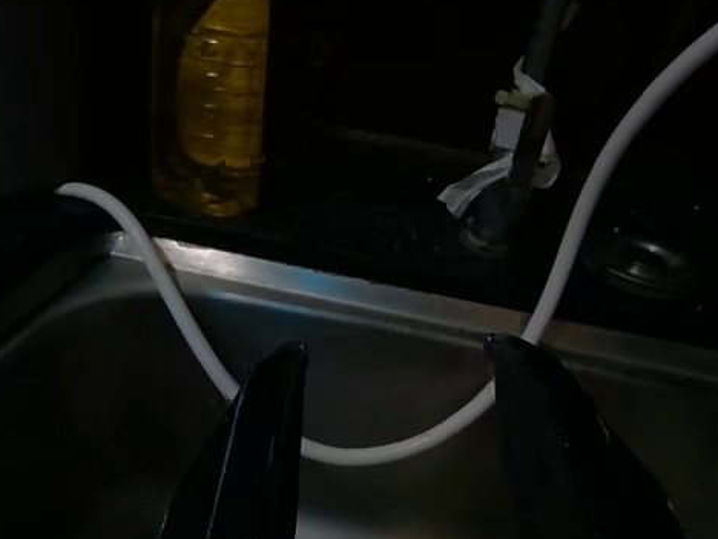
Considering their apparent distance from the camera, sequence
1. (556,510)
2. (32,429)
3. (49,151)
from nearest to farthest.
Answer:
(556,510) → (32,429) → (49,151)

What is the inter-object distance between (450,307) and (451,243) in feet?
0.19

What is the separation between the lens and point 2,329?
0.33 m

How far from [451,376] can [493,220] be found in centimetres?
10.6

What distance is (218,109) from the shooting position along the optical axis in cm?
41.5

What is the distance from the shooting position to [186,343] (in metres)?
0.40

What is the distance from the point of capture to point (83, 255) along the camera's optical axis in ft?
1.31

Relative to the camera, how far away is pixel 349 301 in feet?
1.32

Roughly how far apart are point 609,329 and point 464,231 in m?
0.12

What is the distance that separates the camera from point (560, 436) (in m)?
0.08

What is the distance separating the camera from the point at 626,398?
38.9cm

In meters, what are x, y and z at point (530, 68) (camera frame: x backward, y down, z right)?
(-0.374, -0.121, 0.103)

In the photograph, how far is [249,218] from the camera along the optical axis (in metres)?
0.44

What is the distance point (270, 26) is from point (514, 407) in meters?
0.35

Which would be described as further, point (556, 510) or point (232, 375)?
point (232, 375)

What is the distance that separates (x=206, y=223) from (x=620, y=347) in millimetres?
284

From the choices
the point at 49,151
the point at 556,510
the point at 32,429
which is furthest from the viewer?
the point at 49,151

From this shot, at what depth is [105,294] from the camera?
387 mm

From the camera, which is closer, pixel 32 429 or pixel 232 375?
pixel 32 429

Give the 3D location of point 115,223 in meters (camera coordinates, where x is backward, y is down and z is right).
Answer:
(-0.419, -0.032, -0.166)

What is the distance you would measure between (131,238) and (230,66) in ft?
0.42

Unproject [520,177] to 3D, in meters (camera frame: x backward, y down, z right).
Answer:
(-0.360, -0.053, 0.093)
